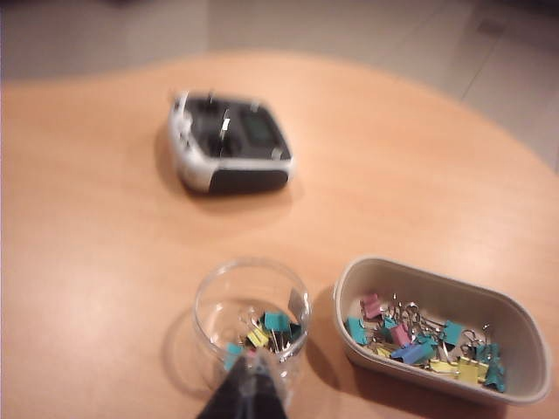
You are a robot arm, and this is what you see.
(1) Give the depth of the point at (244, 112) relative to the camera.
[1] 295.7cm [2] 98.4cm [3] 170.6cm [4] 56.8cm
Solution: [4]
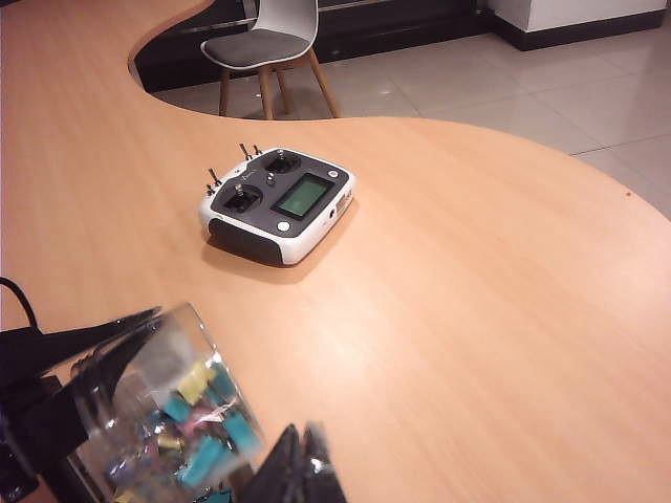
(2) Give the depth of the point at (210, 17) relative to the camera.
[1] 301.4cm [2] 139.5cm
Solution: [1]
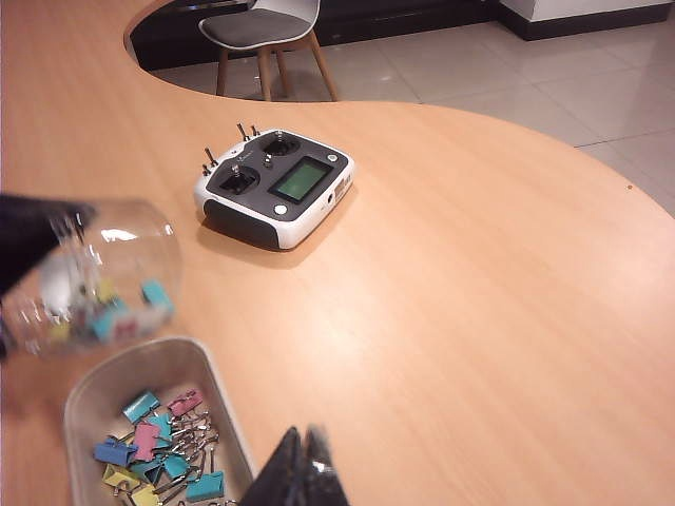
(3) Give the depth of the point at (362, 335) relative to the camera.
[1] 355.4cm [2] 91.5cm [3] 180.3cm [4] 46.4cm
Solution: [4]
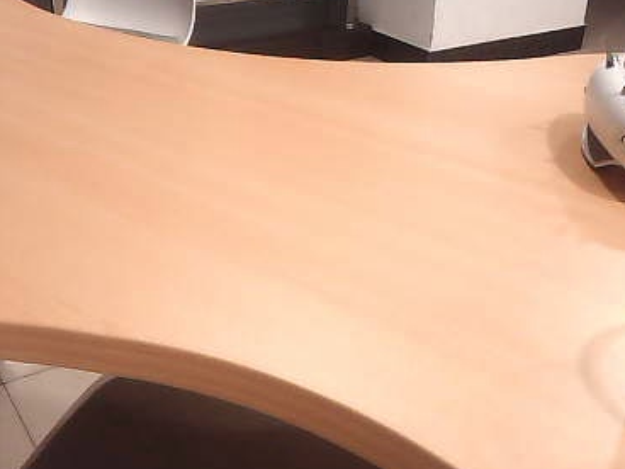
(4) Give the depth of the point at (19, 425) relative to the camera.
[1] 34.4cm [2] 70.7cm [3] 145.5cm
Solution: [3]
